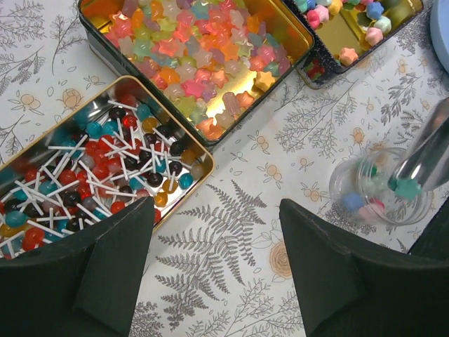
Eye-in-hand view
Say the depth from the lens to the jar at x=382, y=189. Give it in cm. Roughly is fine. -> Approx. 29 centimeters
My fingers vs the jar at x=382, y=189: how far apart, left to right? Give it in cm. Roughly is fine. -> 17 centimeters right
